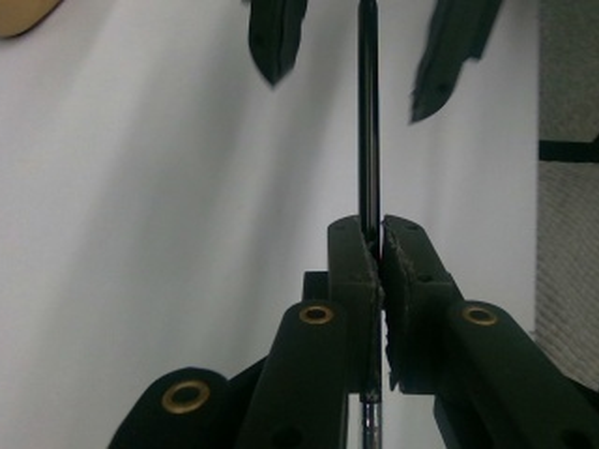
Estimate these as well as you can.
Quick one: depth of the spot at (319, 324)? ~69 mm
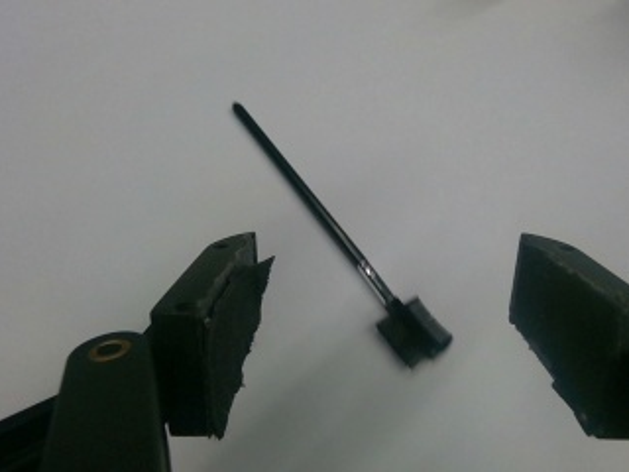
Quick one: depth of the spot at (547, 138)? ~236 mm
